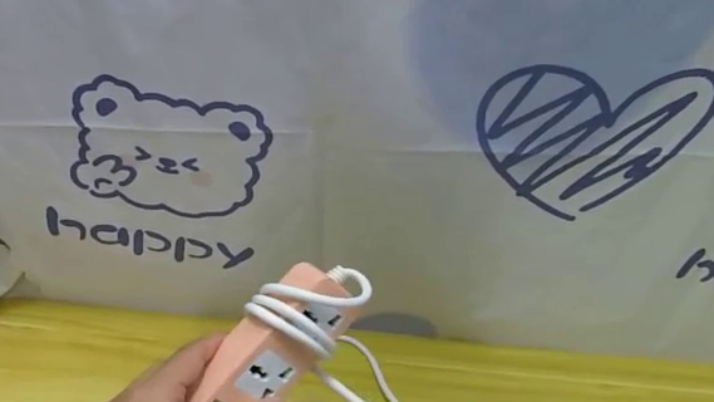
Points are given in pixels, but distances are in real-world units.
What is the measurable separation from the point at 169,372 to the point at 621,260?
453 mm

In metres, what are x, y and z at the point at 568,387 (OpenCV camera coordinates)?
(0.226, 0.221, 0.676)

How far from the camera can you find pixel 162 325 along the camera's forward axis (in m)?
0.717

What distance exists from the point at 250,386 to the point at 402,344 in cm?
36.4

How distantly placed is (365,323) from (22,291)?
0.406m

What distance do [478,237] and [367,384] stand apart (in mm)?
206

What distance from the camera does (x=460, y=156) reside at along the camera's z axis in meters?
0.542

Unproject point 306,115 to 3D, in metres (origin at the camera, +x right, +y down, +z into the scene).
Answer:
(-0.042, -0.079, 0.529)

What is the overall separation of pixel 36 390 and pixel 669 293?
0.653 metres

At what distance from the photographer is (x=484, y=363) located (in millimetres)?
706

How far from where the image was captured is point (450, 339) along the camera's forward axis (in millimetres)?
737

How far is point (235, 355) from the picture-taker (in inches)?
15.23

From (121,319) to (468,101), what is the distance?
482 millimetres

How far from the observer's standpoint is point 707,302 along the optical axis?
66.1 centimetres

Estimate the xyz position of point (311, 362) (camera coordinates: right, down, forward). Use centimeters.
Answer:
(-3.0, 11.8, 41.1)

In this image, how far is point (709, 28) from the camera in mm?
468

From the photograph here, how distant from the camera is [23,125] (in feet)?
1.766

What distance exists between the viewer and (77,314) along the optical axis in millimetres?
719
